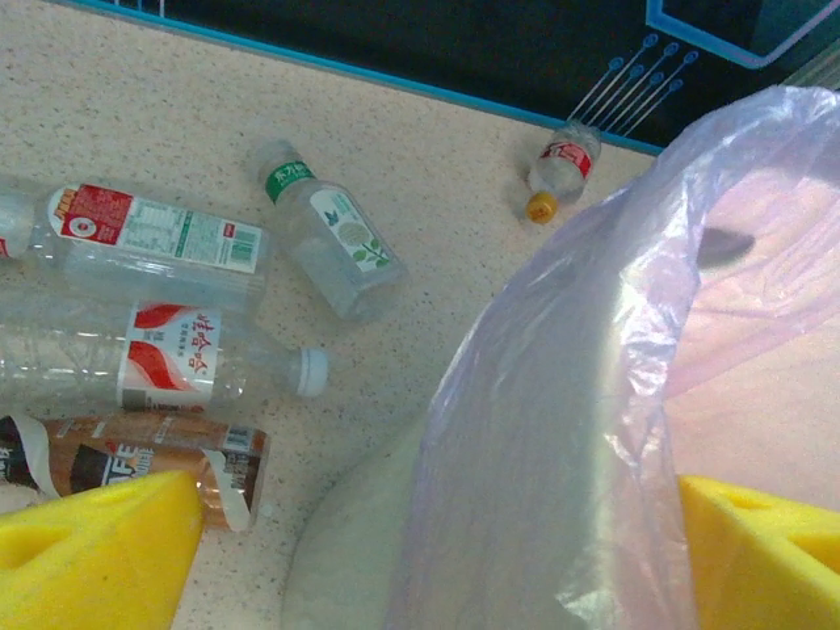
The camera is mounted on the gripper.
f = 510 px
With 0.078 m more along my pointing direction, would I still be short of the brown coffee bottle seen at x=145, y=453? Answer: Yes.
With 0.085 m more along my pointing direction, would I still be short of the white-cap bottle seen at x=197, y=361? Answer: Yes.
the depth at the bin seen at x=591, y=394, in metres? Answer: 0.077 m.
Please say if the brown coffee bottle seen at x=145, y=453 is on the left or right of the tool. Answer: Left.
Lateral offset direction of the bin seen at x=591, y=394 relative to the TCP: left or right? Answer: Right.
Tell me whether the white-cap bottle seen at x=197, y=361 sits left of the fingers. Answer: Yes.
